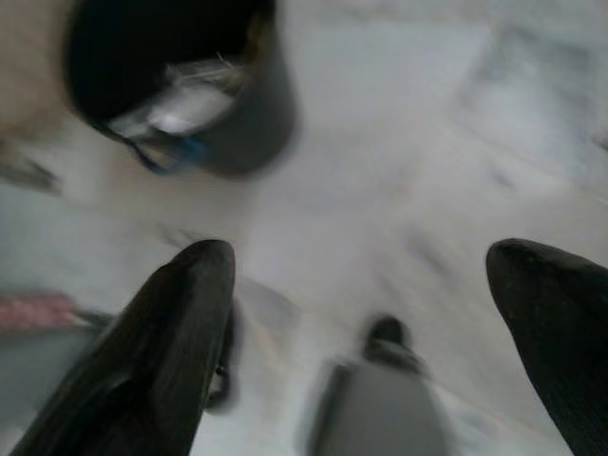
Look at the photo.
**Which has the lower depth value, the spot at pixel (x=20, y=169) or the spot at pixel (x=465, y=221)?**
The spot at pixel (x=465, y=221) is closest.

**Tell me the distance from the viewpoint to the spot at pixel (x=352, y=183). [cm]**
About 67.4 centimetres.

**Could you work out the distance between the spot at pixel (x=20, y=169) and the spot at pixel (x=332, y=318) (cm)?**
Around 77.6 centimetres.

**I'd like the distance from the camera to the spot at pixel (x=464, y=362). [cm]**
Looks like 60.2 centimetres.

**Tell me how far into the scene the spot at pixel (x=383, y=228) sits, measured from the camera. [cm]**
65.4 centimetres.

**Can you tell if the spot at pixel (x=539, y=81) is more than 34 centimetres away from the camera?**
yep

